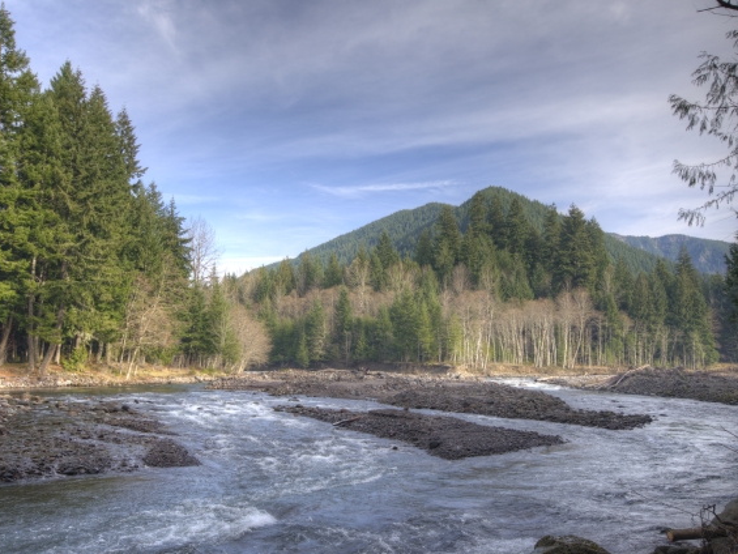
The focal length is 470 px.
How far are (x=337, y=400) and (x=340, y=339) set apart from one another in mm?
46169

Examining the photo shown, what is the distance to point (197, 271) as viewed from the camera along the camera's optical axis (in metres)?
51.5

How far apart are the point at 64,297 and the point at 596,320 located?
255 feet

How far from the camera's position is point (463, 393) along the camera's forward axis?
108ft

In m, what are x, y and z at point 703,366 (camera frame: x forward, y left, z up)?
(80.72, -56.19, -15.09)

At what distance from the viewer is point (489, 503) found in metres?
10.5

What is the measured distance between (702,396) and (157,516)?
3939cm

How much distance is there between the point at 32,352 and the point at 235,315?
78.0 ft

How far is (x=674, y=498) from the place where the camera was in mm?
11124

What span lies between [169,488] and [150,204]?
133 feet

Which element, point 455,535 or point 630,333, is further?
point 630,333

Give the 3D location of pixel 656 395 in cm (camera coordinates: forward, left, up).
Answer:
(3848, -2310, -953)

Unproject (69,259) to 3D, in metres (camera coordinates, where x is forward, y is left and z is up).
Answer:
(32.27, 21.22, 1.24)

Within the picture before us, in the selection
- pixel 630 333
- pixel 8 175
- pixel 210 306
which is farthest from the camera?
pixel 630 333

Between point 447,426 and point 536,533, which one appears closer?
point 536,533

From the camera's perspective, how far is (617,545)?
822cm

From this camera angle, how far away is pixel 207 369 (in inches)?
1934

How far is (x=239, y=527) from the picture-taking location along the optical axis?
8.77 metres

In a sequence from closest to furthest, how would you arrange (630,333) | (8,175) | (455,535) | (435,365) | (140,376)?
(455,535), (8,175), (140,376), (435,365), (630,333)

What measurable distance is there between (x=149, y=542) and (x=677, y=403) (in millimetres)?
35365

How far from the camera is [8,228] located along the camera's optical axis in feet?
98.3

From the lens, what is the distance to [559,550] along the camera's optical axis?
6.91m

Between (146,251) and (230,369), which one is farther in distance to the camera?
(230,369)
